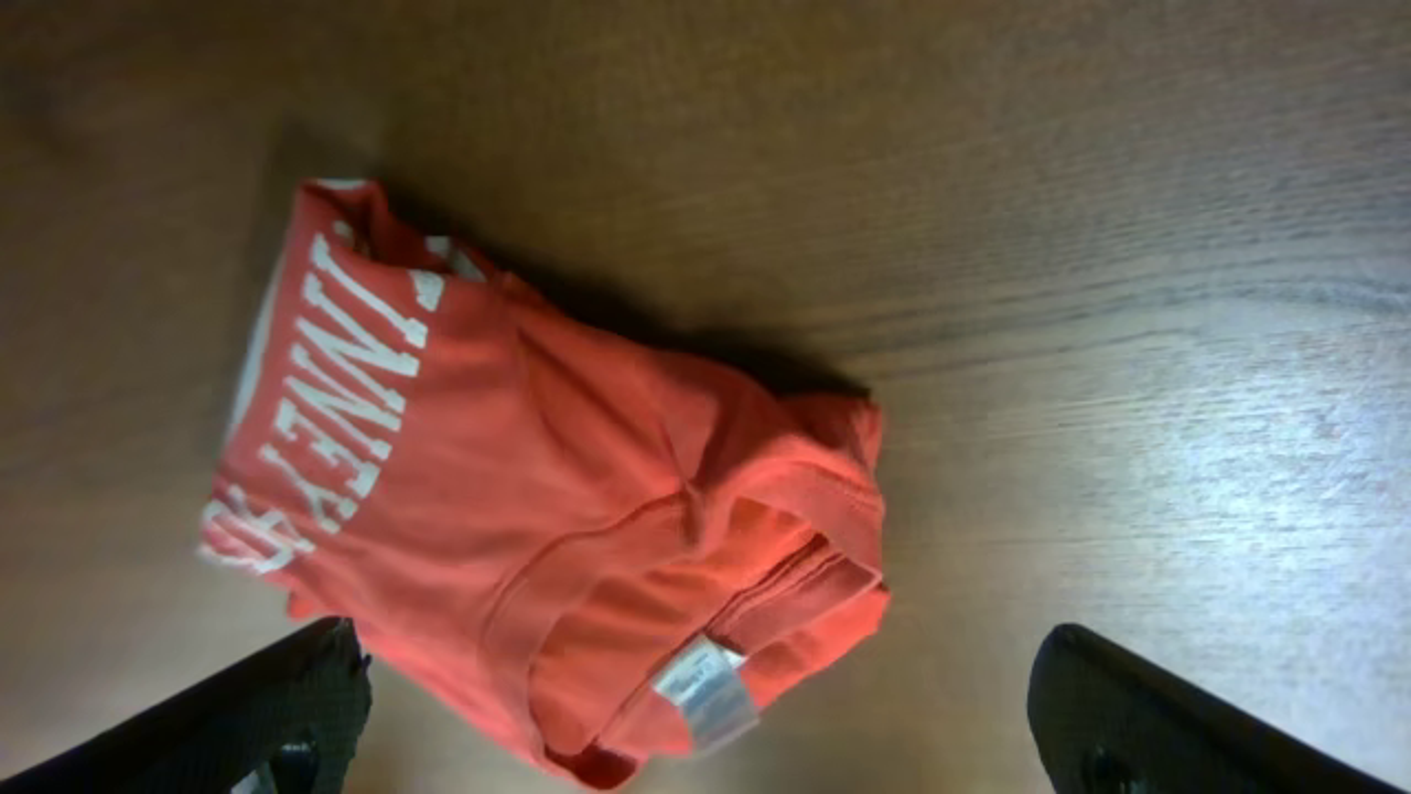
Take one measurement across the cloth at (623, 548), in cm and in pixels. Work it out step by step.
Actual size ≈ 23.8 cm
Endpoints: (241, 379), (848, 648)
Size in pixels = √((848 - 241)² + (648 - 379)²) = 664 px
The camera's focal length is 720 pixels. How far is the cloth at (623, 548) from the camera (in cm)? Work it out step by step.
Distance from the camera = focal length · actual size / size in pixels = 720 · 23.8 / 664 = 25.8 cm
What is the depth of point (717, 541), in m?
0.238
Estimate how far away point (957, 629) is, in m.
0.281
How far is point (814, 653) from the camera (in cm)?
26.9
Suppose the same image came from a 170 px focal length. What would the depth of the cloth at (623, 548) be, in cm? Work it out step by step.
Distance from the camera = focal length · actual size / size in pixels = 170 · 23.8 / 664 = 6.1 cm
